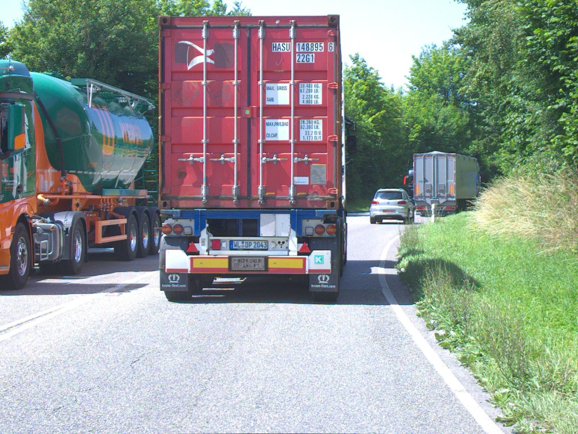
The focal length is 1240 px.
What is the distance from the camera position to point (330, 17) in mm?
15854

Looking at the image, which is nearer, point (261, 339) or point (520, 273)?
point (261, 339)

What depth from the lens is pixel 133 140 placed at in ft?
86.1

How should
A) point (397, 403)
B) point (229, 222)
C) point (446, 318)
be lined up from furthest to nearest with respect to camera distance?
point (229, 222) > point (446, 318) > point (397, 403)

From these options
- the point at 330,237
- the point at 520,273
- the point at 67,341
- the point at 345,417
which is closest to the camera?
the point at 345,417

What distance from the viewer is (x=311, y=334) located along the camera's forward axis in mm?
12899

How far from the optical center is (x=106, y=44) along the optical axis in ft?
163

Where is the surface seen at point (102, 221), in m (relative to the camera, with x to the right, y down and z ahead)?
(-3.62, 0.10, 23.89)

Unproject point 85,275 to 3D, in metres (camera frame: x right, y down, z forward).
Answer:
(-3.63, 1.05, 22.09)

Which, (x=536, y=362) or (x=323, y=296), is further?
(x=323, y=296)

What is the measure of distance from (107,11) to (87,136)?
2776 cm

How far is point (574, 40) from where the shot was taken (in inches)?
912

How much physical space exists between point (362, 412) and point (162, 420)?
140 cm

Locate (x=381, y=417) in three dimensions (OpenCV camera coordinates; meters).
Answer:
(0.62, 1.34, 8.35)

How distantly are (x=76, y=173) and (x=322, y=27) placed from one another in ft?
32.4

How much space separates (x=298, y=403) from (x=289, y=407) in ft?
0.63

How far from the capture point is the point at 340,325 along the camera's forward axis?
546 inches

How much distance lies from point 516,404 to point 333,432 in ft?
5.21

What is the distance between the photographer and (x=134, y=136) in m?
26.3

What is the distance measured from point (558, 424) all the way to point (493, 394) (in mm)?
1721

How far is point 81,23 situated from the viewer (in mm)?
48503

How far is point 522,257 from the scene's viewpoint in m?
23.2

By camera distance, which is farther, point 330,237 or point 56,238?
point 56,238
